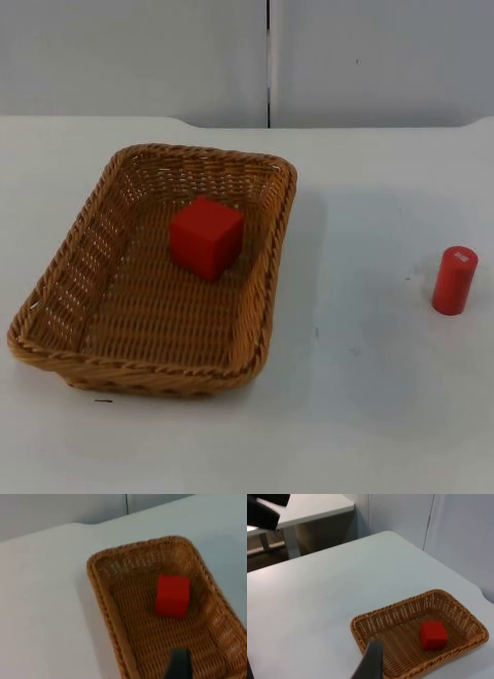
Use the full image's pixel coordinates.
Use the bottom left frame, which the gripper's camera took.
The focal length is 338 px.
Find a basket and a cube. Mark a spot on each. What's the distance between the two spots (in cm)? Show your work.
Basket: at (116, 621), depth ≈ 51.6 cm
Cube: at (172, 595), depth ≈ 51.3 cm
Difference in the image plane ≈ 9.3 cm
Depth difference = 51.6 - 51.3 = 0.3 cm
Straight-line distance = sqrt(difference in the image plane^2 + depth difference^2) = sqrt(9.3^2 + 0.3^2) = 9.3 cm
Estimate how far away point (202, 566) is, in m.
0.56
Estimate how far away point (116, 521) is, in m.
0.73
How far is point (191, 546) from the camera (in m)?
0.59
